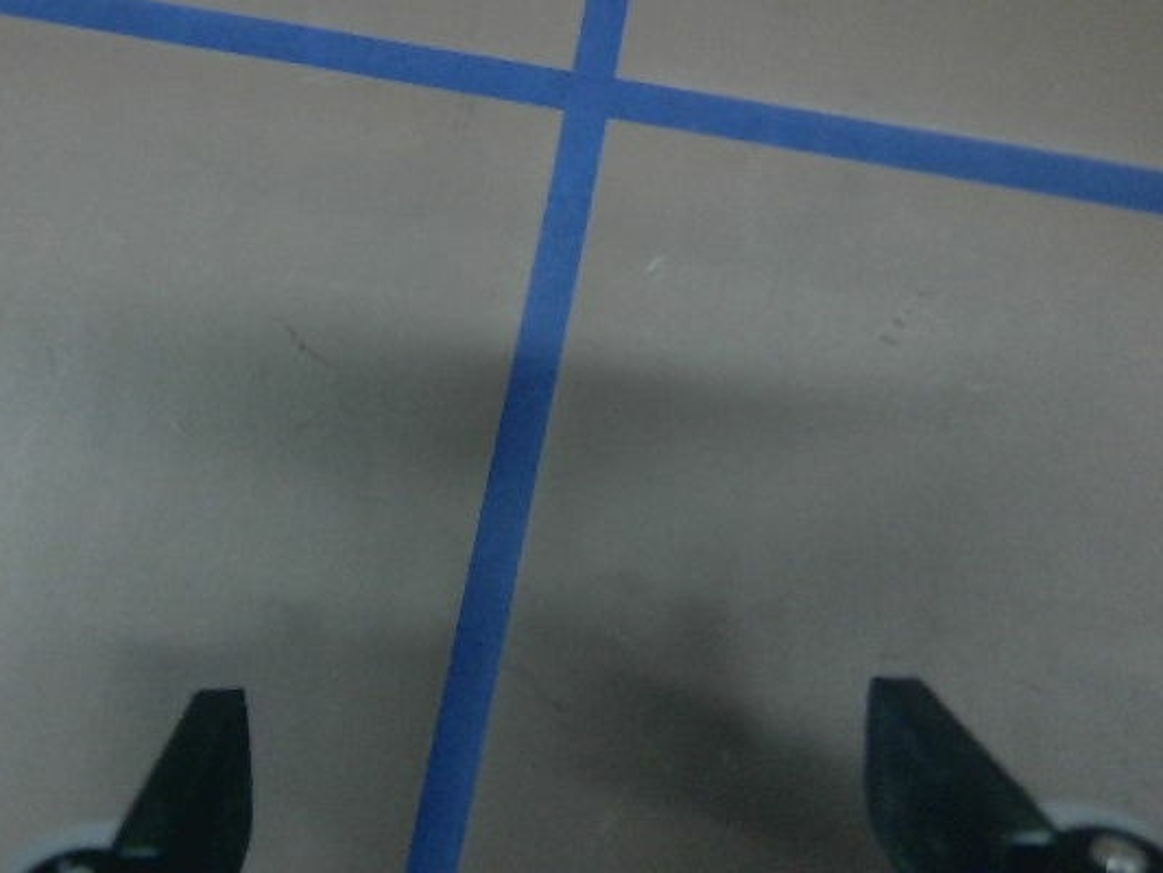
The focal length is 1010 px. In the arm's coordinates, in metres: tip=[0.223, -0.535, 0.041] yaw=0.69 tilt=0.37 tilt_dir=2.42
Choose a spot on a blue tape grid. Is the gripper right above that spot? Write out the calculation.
Blue tape grid: at (588, 92)
Spot straight below the gripper: (549, 694)
Error right in the picture ~ 0.014 m
Error up in the picture ~ 0.133 m
Picture right, in the arm's axes = (cos(yaw), sin(yaw)) = (cos(0.69), sin(0.69)) = (0.771, 0.637)
Picture up, in the arm's axes = (-sin(yaw), cos(yaw)) = (-0.637, 0.771)
Move = error right * picture right + error up * picture up = 0.014 * (0.771, 0.637) + 0.133 * (-0.637, 0.771) = (-0.074, 0.111) m
Target = tip + move = (0.223, -0.535) + (-0.074, 0.111) = (0.149, -0.424) m
Length of the move = sqrt((-0.074)**2 + 0.111**2) = 0.133 m
Lined up (within 0.02 m)? 0.133 >= 0.02, so no
